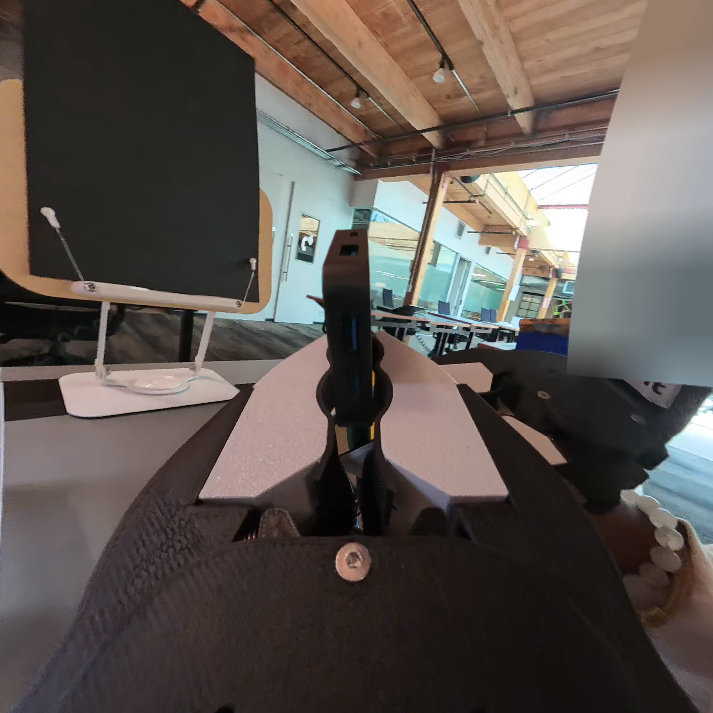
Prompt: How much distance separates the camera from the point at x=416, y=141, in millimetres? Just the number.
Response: 4830

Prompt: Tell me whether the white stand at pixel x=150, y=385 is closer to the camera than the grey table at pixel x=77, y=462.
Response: No.

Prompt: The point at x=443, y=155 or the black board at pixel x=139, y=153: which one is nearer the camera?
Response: black board at pixel x=139, y=153

